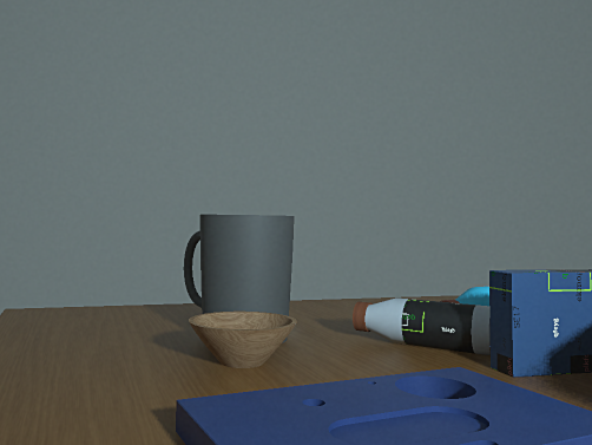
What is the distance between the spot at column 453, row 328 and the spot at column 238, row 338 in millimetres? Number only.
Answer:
213
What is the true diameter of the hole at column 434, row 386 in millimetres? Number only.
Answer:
50
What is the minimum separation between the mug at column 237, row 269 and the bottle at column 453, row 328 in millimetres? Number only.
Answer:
66
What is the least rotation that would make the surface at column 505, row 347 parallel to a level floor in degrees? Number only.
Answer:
90
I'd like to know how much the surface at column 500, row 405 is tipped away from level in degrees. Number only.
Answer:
0
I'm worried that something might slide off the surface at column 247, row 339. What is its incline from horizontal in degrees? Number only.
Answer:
55
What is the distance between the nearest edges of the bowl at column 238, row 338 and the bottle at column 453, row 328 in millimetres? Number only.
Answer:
104
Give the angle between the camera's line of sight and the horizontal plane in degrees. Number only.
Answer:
0
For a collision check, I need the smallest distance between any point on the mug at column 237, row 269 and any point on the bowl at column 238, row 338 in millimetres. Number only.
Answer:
9
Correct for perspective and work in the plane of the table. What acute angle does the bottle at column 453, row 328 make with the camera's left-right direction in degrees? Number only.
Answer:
29
